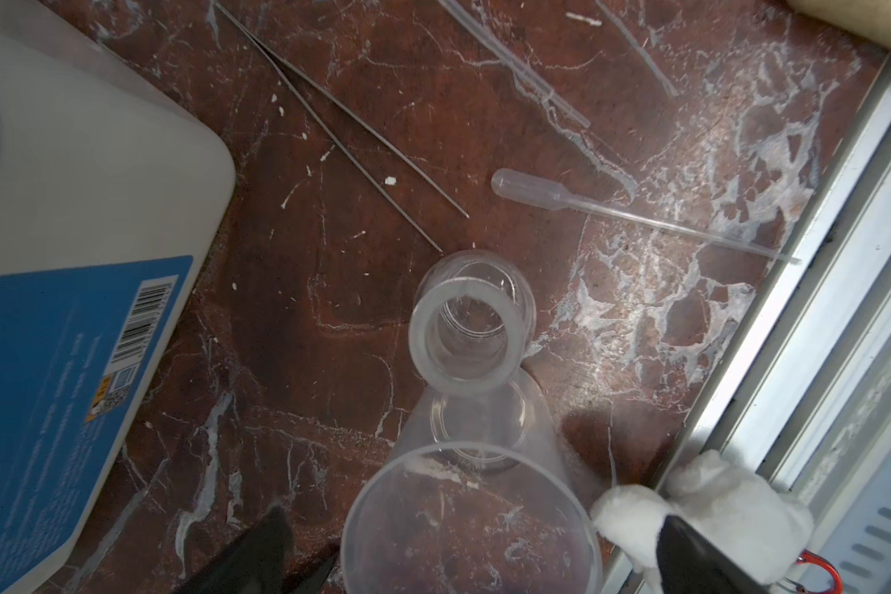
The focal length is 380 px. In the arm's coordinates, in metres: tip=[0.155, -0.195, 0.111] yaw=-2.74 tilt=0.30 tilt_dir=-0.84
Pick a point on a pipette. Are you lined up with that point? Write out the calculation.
Pipette: pixel (535, 190)
Where the gripper would land: (486, 385)
Error right in the image ≈ 0.021 m
Error up in the image ≈ 0.089 m
Image right, in the arm's axes = (cos(yaw), sin(yaw)) = (cos(-2.74), sin(-2.74)) = (-0.920, -0.391)
Image up, in the arm's axes = (-sin(yaw), cos(yaw)) = (0.391, -0.920)
Move = error right × image right + error up × image up = 0.021 × (-0.920, -0.391) + 0.089 × (0.391, -0.920) = (0.015, -0.090) m
New position = tip + move = (0.155, -0.195) + (0.015, -0.090) = (0.170, -0.285) m
Length of the move = √(0.015² + (-0.090)²) = 0.091 m
Lined up (within 0.02 m)? 0.091 ≥ 0.02, so no
